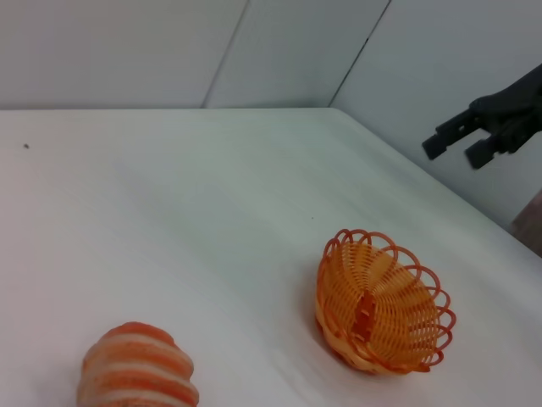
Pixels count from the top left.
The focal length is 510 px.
How distant is the surface at column 395, row 296 from the surface at column 241, row 353 in centimetres? Tell me briefly.
It's about 18.4 cm.

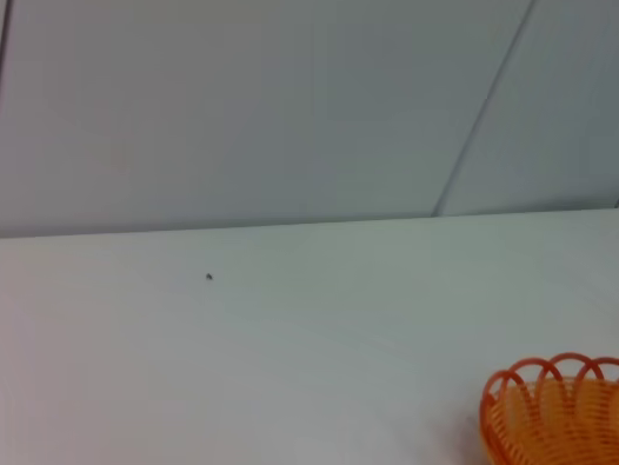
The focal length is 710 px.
How distant is the surface at column 390, row 68 from the surface at column 237, row 220 in centimetres? Tell me briefly.
It's about 16.2 cm.

